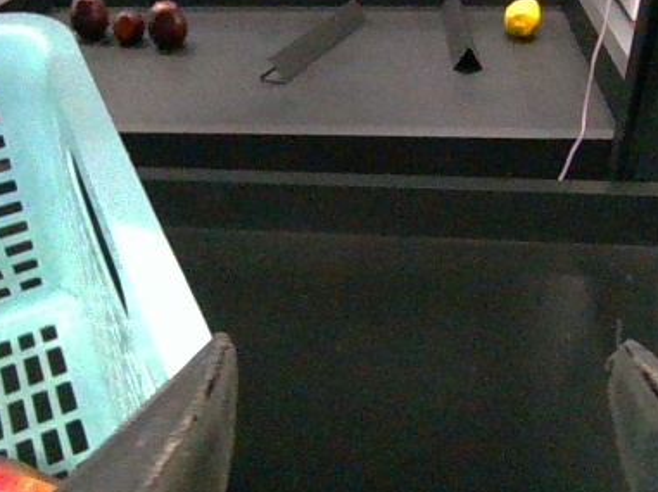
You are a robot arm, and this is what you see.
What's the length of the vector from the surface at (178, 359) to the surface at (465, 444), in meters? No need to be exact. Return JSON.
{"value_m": 0.41}
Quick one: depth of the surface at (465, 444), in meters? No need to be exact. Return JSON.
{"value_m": 0.57}
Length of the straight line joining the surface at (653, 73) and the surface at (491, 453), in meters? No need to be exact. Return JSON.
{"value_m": 0.43}
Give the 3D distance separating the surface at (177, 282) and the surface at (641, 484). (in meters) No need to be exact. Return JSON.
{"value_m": 0.18}
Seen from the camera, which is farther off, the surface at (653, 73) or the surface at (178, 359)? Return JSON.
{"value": "surface at (653, 73)"}
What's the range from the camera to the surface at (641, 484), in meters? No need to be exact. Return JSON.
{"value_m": 0.09}
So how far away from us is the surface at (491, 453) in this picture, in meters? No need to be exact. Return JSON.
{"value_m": 0.56}
